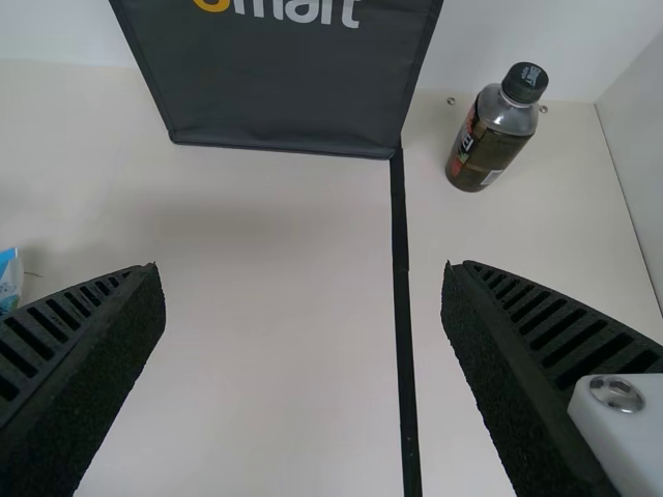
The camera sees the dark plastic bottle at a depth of 0.423 m.
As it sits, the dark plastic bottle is 0.162 m tall.
